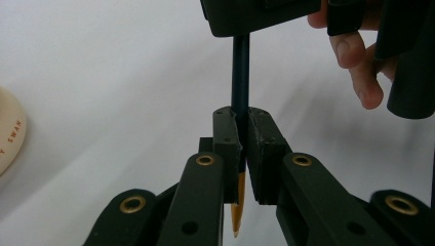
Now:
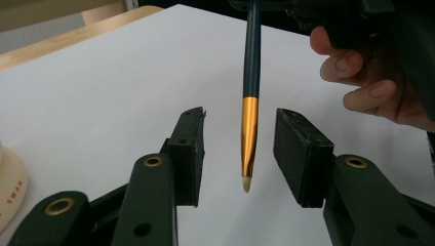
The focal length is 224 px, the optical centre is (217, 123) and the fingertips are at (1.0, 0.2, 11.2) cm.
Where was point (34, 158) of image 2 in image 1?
[30, 98]
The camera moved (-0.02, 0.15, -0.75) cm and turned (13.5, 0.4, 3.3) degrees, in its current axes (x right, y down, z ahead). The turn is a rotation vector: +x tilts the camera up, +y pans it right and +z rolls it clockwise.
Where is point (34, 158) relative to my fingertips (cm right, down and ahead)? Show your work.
In image 1: (30, 98)
Lens distortion: small
Corrected for the turn = (30, 98) rotated by (-13.5, -0.4, -3.3) degrees = (26, 162)
Disparity in x = 26 − 34 = -8 px, too small to triangulate
Depth by eye ≈ 20.0 cm
Right of the camera ≈ -16.6 cm
Down from the camera ≈ 3.2 cm
From the fingertips = (right, down, depth) − fingertips = (-16.6, 3.2, 20.0) − (1.0, 0.2, 11.2) = (-17.6, 3.0, 8.8) cm
Between the fingers? no
